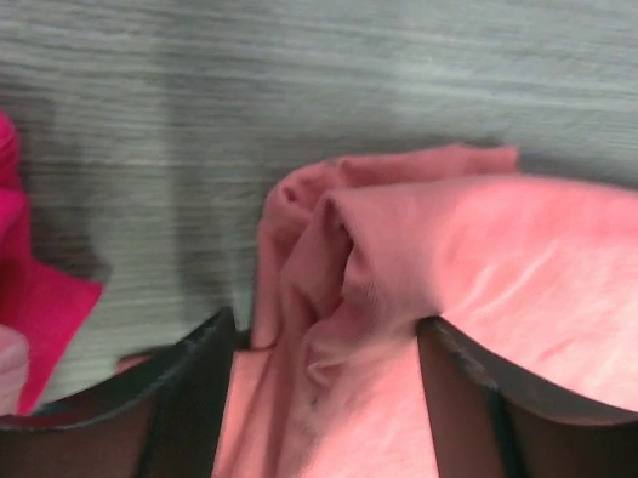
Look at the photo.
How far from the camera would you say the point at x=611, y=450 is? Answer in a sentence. The z-distance from the camera to the point at x=611, y=450 is 45 mm.
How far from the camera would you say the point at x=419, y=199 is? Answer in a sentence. The z-distance from the camera to the point at x=419, y=199 is 128 mm.
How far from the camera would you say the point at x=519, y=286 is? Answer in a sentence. The z-distance from the camera to the point at x=519, y=286 is 151 mm.
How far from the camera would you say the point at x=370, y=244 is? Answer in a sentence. The z-distance from the camera to the point at x=370, y=244 is 121 mm.
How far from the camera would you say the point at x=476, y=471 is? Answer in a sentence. The z-distance from the camera to the point at x=476, y=471 is 82 mm.
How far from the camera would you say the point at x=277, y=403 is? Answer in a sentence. The z-distance from the camera to the point at x=277, y=403 is 153 mm.
